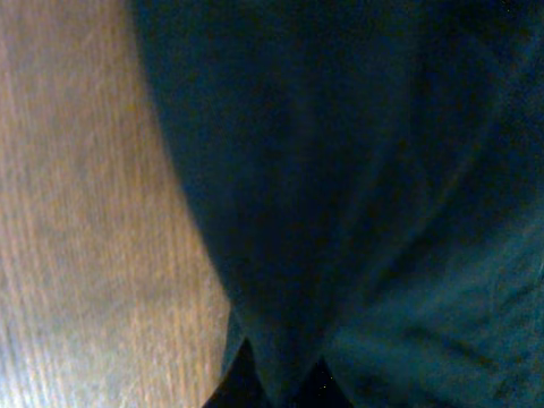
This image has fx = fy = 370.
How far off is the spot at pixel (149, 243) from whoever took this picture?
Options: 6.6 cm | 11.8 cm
11.8 cm
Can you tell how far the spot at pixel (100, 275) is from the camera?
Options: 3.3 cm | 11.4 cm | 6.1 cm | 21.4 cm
11.4 cm
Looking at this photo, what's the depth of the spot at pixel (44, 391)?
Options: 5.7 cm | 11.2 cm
11.2 cm
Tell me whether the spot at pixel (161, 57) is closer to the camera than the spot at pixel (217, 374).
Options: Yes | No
Yes
